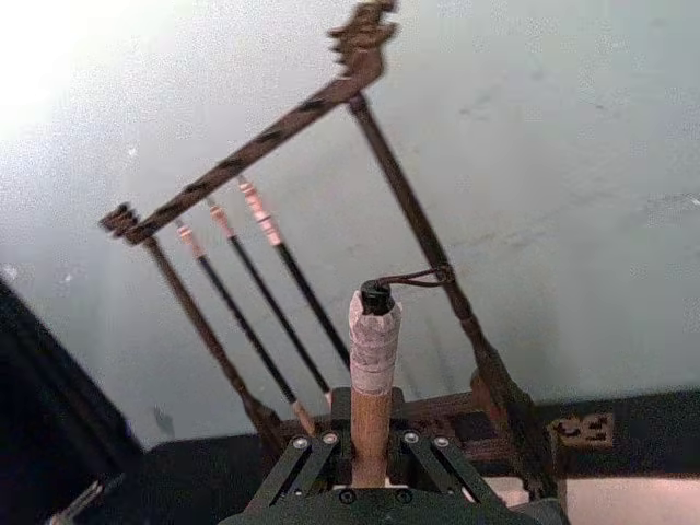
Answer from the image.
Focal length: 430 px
> How far off is the handle at (372, 383) from the surface at (555, 166), in inches? Roughly is fine.
11 inches.
> The handle at (372, 383) further away than the surface at (374, 93)? True or false?
False.
> Distance of the surface at (156, 423) from the lens, in inches? Roughly is fine.
34 inches.
